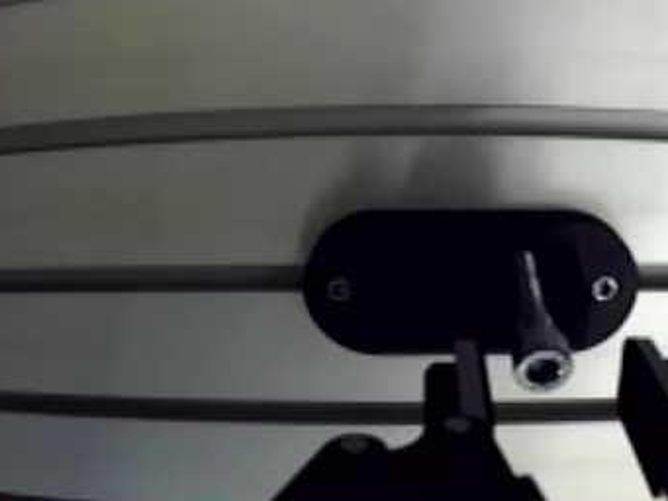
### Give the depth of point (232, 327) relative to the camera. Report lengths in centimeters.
Approximately 25.0 centimeters

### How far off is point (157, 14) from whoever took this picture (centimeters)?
Approximately 21.9 centimeters

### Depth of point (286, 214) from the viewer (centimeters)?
Approximately 23.5 centimeters

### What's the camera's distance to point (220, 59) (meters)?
Approximately 0.221 meters

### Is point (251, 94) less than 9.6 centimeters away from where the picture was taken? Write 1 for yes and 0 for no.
0

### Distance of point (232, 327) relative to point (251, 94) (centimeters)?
Approximately 7.8 centimeters

